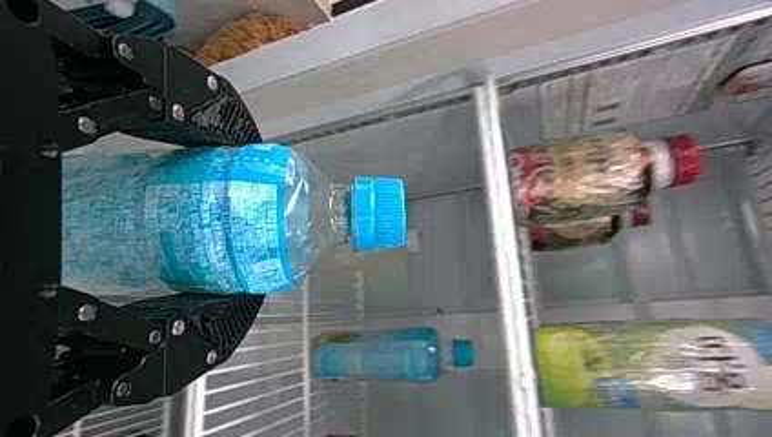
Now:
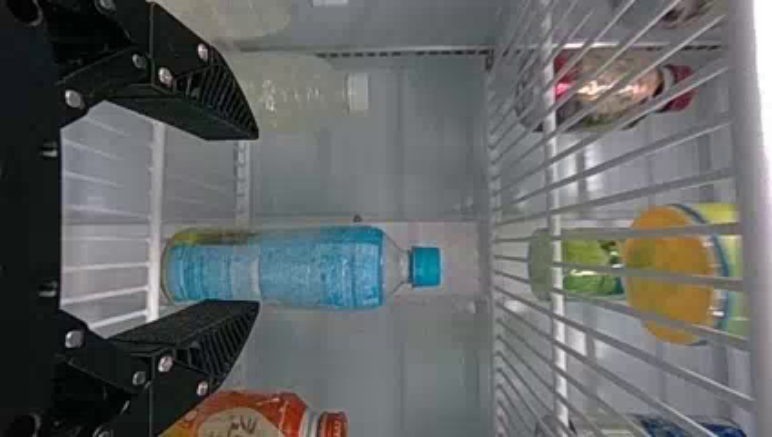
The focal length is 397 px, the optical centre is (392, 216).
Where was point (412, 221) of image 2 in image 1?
[478, 312]
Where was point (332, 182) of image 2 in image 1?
[418, 287]
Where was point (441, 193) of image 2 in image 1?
hidden
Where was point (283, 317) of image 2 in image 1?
[392, 388]
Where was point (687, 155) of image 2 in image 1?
[721, 237]
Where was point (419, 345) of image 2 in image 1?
[494, 411]
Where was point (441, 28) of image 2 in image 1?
[474, 177]
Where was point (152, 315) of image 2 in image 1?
[306, 386]
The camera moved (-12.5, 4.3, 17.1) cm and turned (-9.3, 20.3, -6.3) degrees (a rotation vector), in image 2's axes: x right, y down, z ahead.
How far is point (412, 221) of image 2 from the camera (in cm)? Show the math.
Match in image 1: (478, 312)
Lens distortion: small
With the camera's turn undone = (478, 312) rotated by (9.3, -20.3, 6.3) degrees = (328, 246)
Shift in x = 328 − 412 = -84 px
Pixels from centre = 328 − 392 = -64 px
Depth = (focal length × move right − pixels from centre × move ahead) / shift = (397 × (-12.5) − (-64) × 17.1) / (-84) = (-4962.5 − (-1094.4)) / (-84) = -3868.1 / (-84) = 46.0 cm
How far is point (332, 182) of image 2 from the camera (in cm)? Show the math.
Match in image 1: (418, 287)
Lens distortion: small
With the camera's turn undone = (418, 287) rotated by (9.3, -20.3, 6.3) degrees = (270, 217)
Shift in x = 270 − 332 = -62 px
Pixels from centre = 270 − 392 = -122 px
Depth = (focal length × move right − pixels from centre × move ahead) / shift = (397 × (-12.5) − (-122) × 17.1) / (-62) = (-4962.5 − (-2086.2)) / (-62) = -2876.3 / (-62) = 46.4 cm
